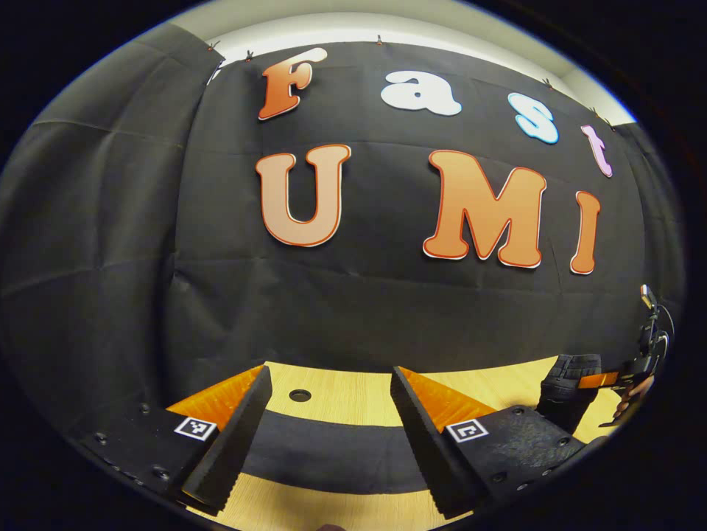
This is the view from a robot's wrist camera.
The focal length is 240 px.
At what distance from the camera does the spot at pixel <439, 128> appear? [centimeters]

Approx. 53.5 centimeters.

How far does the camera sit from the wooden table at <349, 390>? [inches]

Approx. 22.5 inches.

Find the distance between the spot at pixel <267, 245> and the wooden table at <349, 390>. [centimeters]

Approx. 55.1 centimeters.

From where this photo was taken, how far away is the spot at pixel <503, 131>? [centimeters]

Approx. 48.8 centimeters.

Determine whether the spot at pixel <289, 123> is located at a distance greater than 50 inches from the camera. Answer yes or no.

No.

